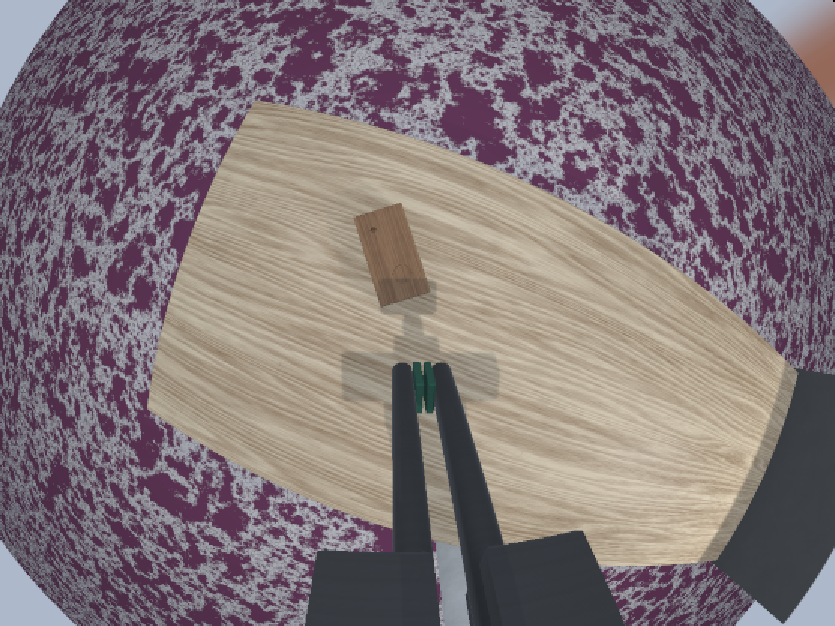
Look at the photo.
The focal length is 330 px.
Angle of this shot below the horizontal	88 degrees
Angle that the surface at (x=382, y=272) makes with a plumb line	90 degrees
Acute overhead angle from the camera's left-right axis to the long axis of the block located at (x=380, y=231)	73 degrees
